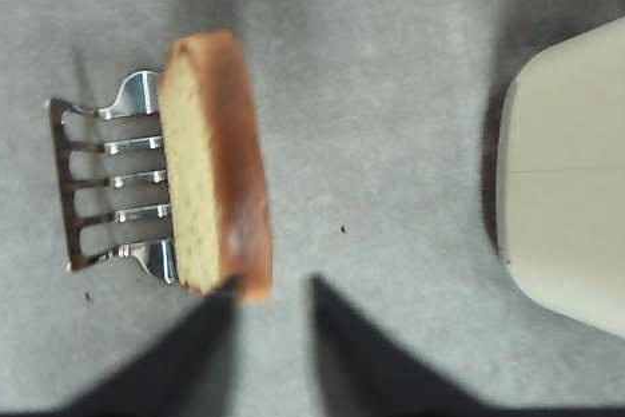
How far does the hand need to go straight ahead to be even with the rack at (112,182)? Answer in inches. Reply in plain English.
The fingertips would come level with the rack at (112,182) after a forward move of 8.0 in.
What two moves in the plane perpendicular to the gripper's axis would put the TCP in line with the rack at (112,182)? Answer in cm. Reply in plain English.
To center the rack at (112,182) on the tool axis, the gripper moves 9.1 cm left and 5.4 cm down.
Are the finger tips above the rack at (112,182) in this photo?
No.
